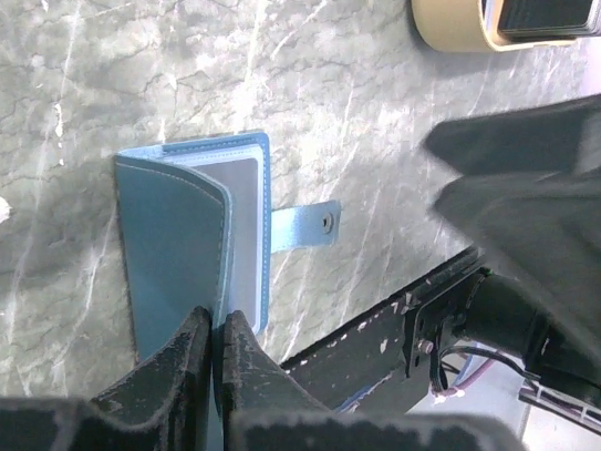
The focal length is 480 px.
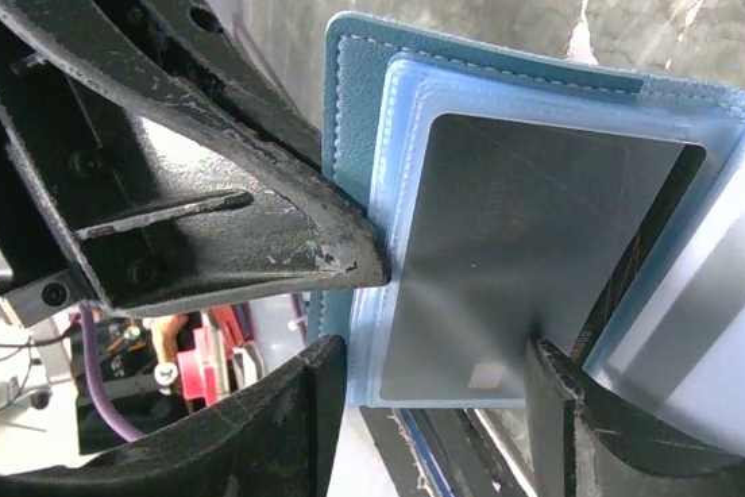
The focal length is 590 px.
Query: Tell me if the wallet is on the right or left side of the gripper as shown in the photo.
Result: right
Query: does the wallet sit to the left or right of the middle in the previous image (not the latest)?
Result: left
